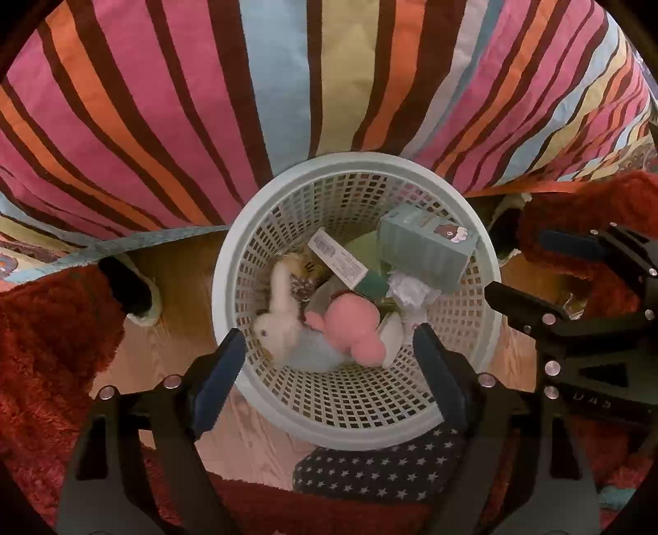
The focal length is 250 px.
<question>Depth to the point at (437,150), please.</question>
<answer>approx. 0.20 m</answer>
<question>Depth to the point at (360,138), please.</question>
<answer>approx. 0.17 m</answer>
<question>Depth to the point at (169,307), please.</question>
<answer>approx. 0.37 m</answer>
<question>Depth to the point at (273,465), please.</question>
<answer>approx. 0.36 m</answer>
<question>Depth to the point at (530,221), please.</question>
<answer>approx. 0.29 m</answer>
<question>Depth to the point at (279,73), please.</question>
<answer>approx. 0.10 m</answer>
